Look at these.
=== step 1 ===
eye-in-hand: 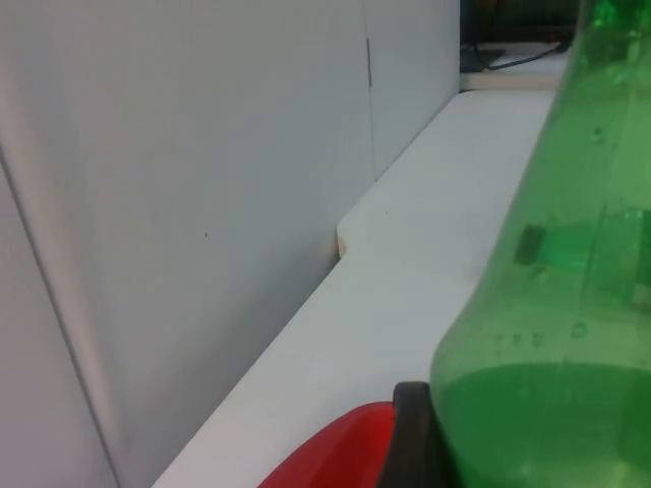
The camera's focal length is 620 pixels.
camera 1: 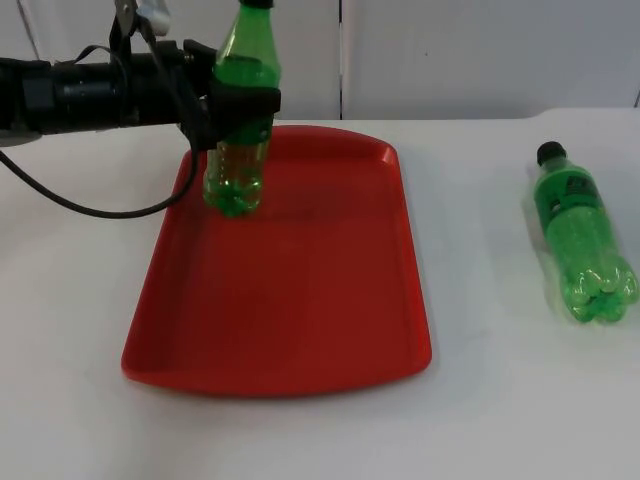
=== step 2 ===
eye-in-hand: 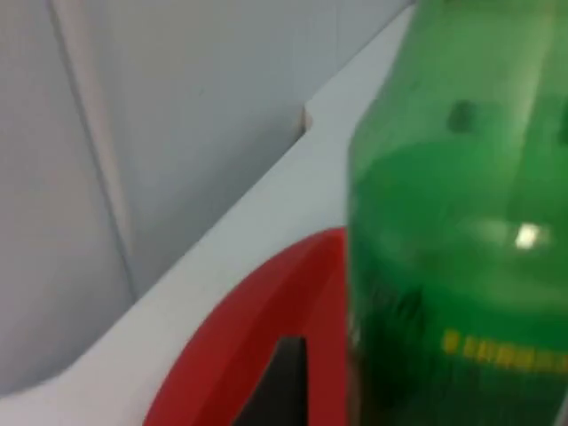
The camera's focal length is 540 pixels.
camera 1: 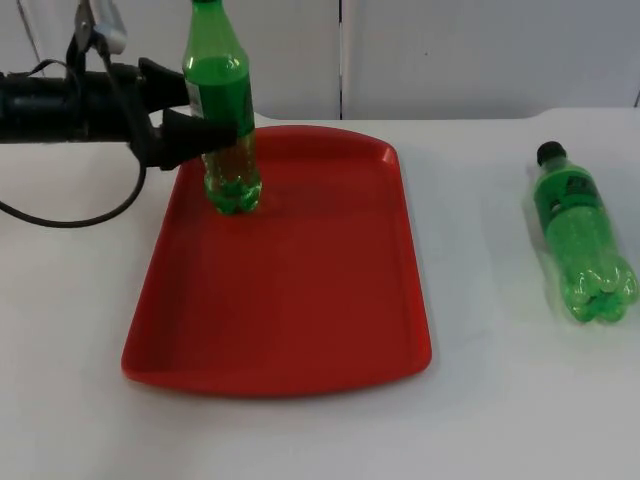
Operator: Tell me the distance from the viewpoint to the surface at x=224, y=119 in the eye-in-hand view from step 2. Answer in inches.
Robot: Looks like 16.4 inches.
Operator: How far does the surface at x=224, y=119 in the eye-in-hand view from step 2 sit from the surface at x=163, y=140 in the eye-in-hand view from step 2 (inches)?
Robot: Around 3.0 inches, point to point.
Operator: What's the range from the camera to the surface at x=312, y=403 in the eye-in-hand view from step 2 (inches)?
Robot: I'd say 9.4 inches.
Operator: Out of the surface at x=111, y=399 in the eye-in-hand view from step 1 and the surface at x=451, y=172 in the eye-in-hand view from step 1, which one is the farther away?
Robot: It's the surface at x=451, y=172 in the eye-in-hand view from step 1.
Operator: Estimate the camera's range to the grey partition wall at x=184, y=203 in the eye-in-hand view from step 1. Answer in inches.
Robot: Maybe 13.7 inches.
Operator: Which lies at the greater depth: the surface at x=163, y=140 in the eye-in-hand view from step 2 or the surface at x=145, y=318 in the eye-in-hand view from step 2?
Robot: The surface at x=163, y=140 in the eye-in-hand view from step 2 is more distant.
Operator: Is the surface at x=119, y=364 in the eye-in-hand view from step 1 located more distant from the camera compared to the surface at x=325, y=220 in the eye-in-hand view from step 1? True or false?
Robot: False.
